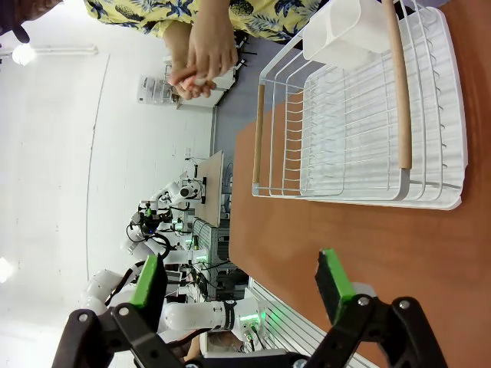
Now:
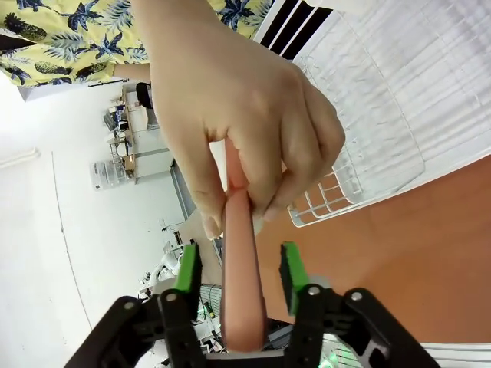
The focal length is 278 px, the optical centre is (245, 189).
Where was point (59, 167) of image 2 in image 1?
[112, 70]
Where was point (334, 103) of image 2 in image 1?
[319, 121]
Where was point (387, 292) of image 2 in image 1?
[300, 270]
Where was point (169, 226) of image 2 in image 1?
[193, 158]
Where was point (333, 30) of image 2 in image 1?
[337, 69]
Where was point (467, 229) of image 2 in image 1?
[356, 250]
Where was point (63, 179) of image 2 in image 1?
[111, 82]
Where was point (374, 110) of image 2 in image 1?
[338, 139]
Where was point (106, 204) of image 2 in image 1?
[143, 117]
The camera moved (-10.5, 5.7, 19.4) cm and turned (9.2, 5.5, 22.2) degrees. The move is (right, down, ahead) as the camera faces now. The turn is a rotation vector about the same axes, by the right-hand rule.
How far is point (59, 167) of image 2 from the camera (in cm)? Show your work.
Same point in image 1: (112, 70)
Lens distortion: too large to triangulate
Depth ≈ 451.6 cm
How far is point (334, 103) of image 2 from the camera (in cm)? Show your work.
Same point in image 1: (319, 121)
Lens distortion: too large to triangulate
Depth ≈ 49.0 cm
